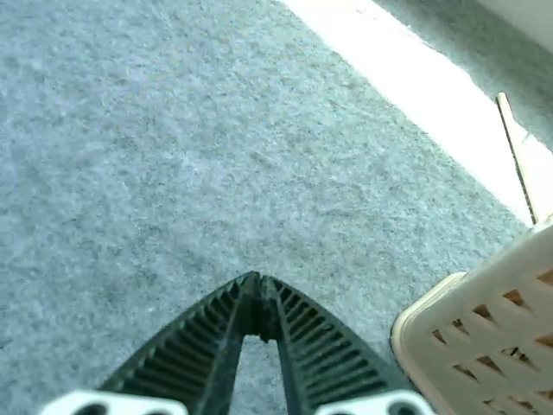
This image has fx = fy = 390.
### What's the camera's distance to the grey worktop at (130,130)?
(A) 44.9 centimeters (B) 22.2 centimeters (C) 90.8 centimeters
B

### How far does the spot at (223,115) lie from the point of view of this shot?
(A) 16.0 centimeters (B) 24.3 centimeters
B

### Which is closer to the camera if you compare the spot at (314,108) and the spot at (44,187)?
(A) the spot at (314,108) (B) the spot at (44,187)
B

### does the spot at (263,178) sit closer to the lens than the spot at (263,55) does
(A) No (B) Yes
B

### What is the distance between the spot at (87,239) and the spot at (44,187), measured point to point?
(A) 1.8 centimeters (B) 3.8 centimeters
B

